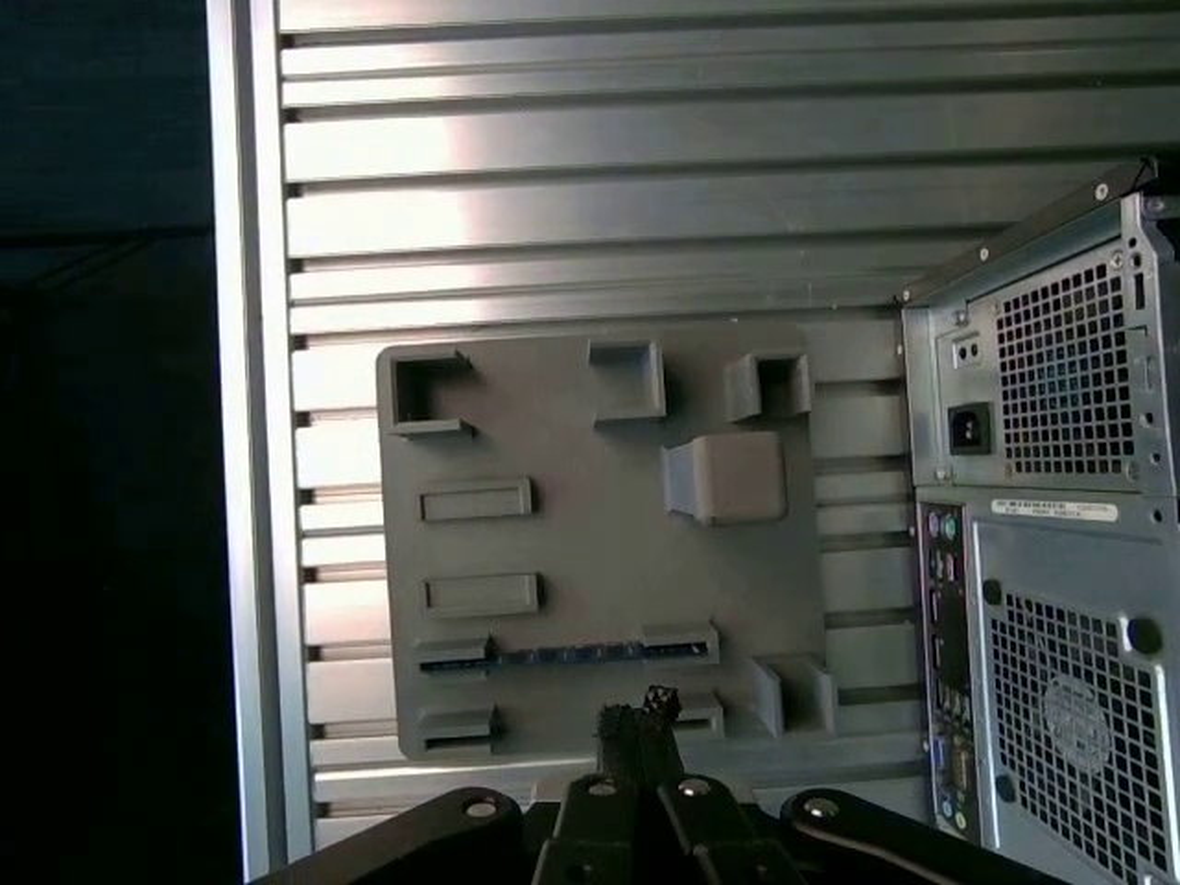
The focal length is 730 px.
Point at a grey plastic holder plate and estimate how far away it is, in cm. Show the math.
Location: (555, 581)
Edge pixels: (388, 552), (813, 523)
Span in the image = √((813 - 388)² + (552 - 523)²) = 426 px
True span ≈ 21.5 cm
Distance = focal length · true span / span in the image = 730 · 21.5 / 426 = 36.8 cm
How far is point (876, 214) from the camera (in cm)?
38.2
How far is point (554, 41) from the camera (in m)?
0.382
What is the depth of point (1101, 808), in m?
0.251
